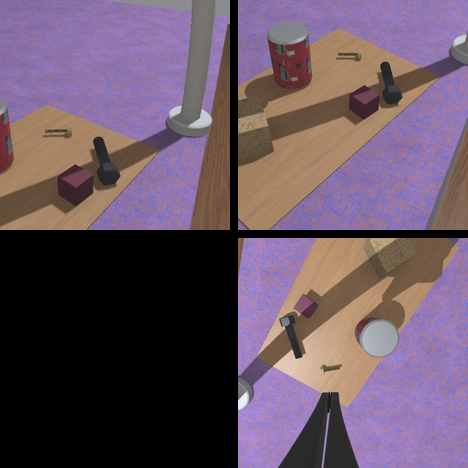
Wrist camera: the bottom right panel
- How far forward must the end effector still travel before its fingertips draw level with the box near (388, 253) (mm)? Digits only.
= 215
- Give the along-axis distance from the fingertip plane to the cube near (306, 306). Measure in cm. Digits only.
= 24.0
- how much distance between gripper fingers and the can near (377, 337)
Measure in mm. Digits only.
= 193
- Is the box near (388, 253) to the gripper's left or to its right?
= right
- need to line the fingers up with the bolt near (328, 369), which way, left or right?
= left
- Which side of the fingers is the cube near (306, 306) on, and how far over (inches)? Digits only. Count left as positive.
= +2.6
